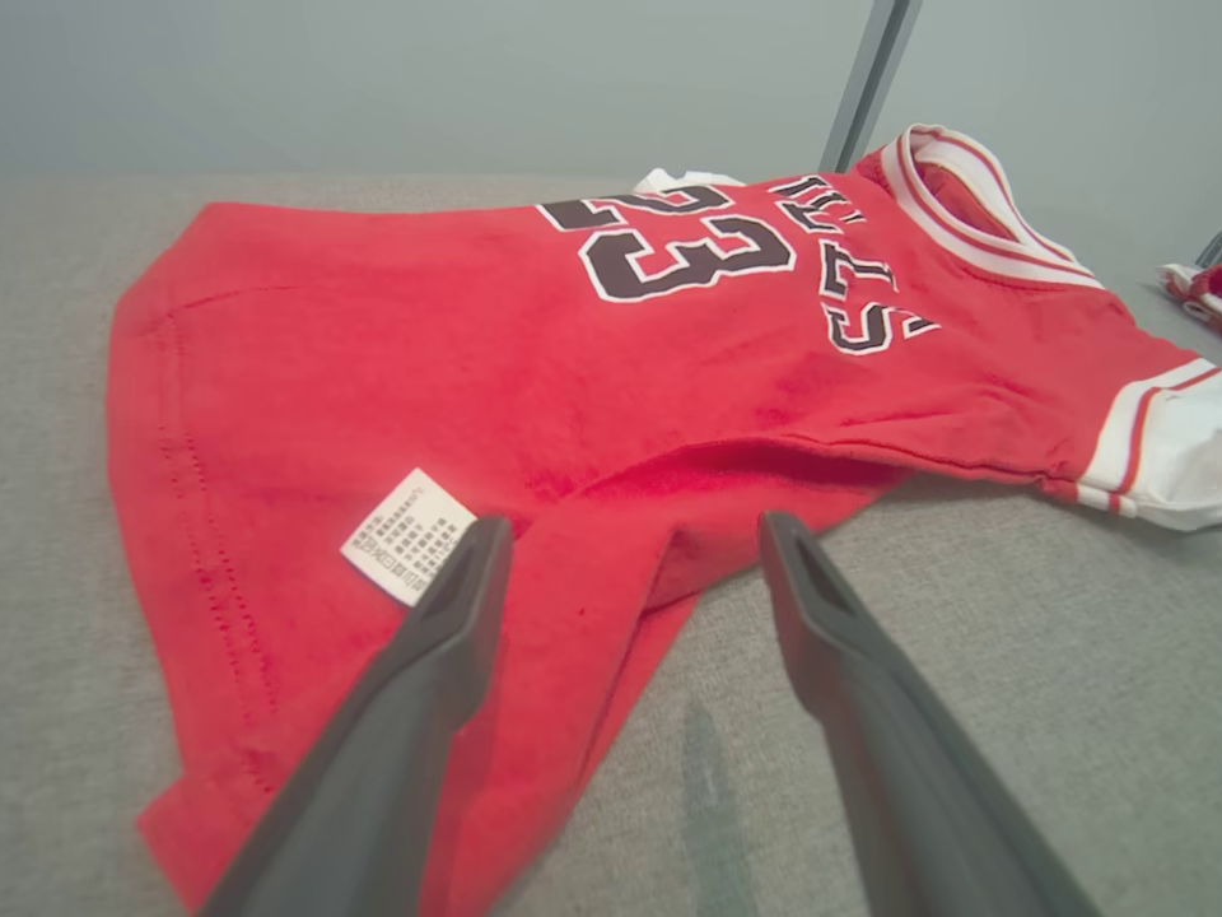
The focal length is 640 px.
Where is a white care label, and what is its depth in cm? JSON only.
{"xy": [400, 545], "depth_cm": 14.3}
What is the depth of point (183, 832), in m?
0.099
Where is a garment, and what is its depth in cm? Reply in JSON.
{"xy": [654, 364], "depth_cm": 19.6}
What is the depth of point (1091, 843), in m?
0.141
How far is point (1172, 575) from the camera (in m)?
0.202
